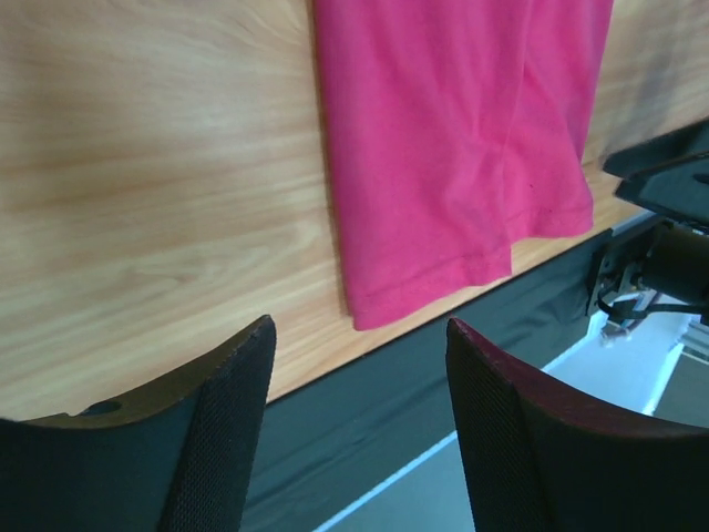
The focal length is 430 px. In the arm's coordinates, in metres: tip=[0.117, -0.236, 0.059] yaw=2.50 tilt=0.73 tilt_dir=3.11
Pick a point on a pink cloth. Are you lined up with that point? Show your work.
Pink cloth: pixel (459, 100)
Spot straight below the gripper: (289, 272)
Offset right in the image ≈ 0.082 m
Offset up in the image ≈ 0.066 m
Image right, in the arm's axes = (cos(yaw), sin(yaw)) = (cos(2.50), sin(2.50)) = (-0.801, 0.598)
Image up, in the arm's axes = (-sin(yaw), cos(yaw)) = (-0.598, -0.801)
Move = offset right × image right + offset up × image up = 0.082 × (-0.801, 0.598) + 0.066 × (-0.598, -0.801) = (-0.105, -0.004) m
Target = tip + move = (0.117, -0.236) + (-0.105, -0.004) = (0.012, -0.240) m
Distance to move = √((-0.105)² + (-0.004)²) = 0.105 m
Lined up (within 0.02 m)? 0.105 ≥ 0.02, so no
